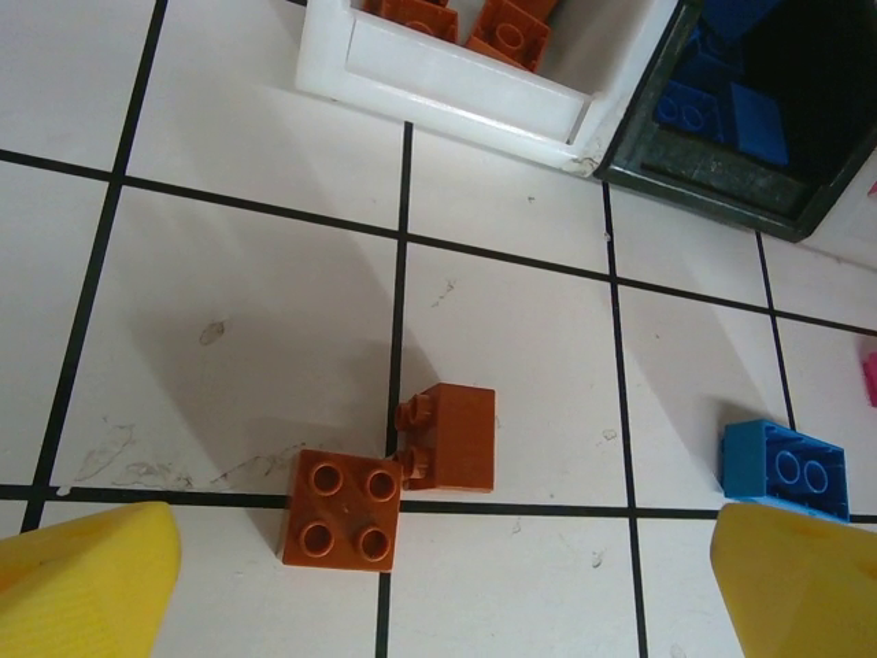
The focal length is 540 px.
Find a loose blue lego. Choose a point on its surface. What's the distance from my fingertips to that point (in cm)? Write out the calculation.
Where the fingertips would meet: pixel (444, 529), depth ≈ 9.4 cm
Loose blue lego: pixel (781, 468), depth ≈ 22.5 cm
Ahead = object depth − fingertip depth = 22.5 − 9.4 = 13.1 cm
Right of the fingertips ≈ 14.3 cm
Down from the fingertips ≈ 2.3 cm
Total distance = √(ahead² + right² + down²) = √(13.1² + 14.3² + 2.3²) = 19.5 cm
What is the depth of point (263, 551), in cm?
16.3
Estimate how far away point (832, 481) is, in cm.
22.9
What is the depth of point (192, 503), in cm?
16.0
